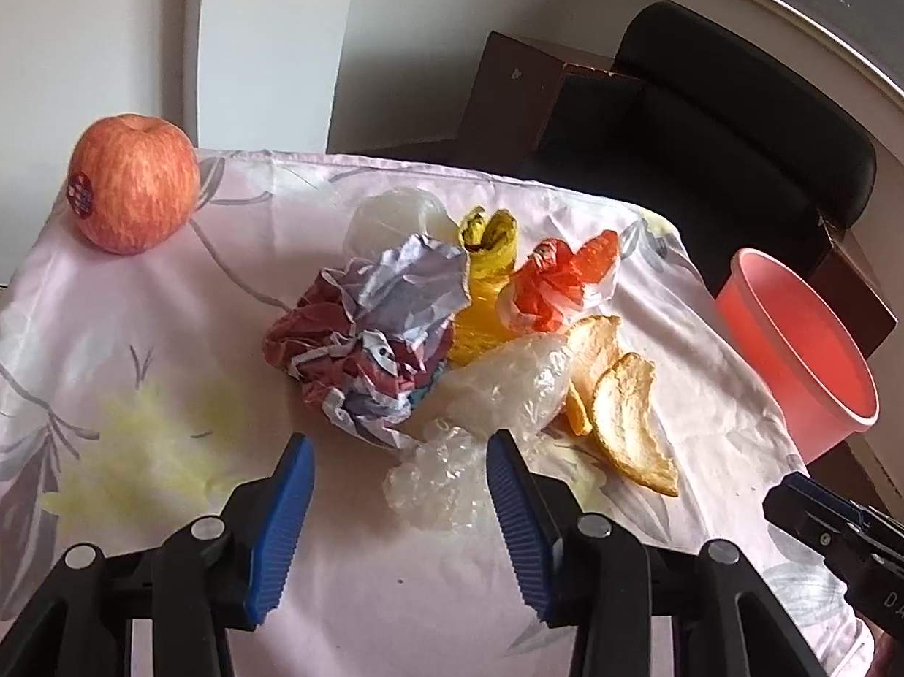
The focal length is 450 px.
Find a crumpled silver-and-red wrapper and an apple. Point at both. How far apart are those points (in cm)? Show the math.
Crumpled silver-and-red wrapper: at (378, 331), depth ≈ 16.5 cm
Apple: at (134, 183), depth ≈ 19.2 cm
Gap across the image ≈ 14.8 cm
Depth gap = 19.2 - 16.5 = 2.7 cm
Distance = sqrt(gap across the image^2 + depth gap^2) = sqrt(14.8^2 + 2.7^2) = 15.0 cm
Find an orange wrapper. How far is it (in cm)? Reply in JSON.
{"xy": [560, 280], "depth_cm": 19.6}
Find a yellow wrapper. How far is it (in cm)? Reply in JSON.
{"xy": [491, 273], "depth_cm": 20.2}
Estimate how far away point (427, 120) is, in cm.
130.6
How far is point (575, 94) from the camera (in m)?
0.739
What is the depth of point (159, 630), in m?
0.049
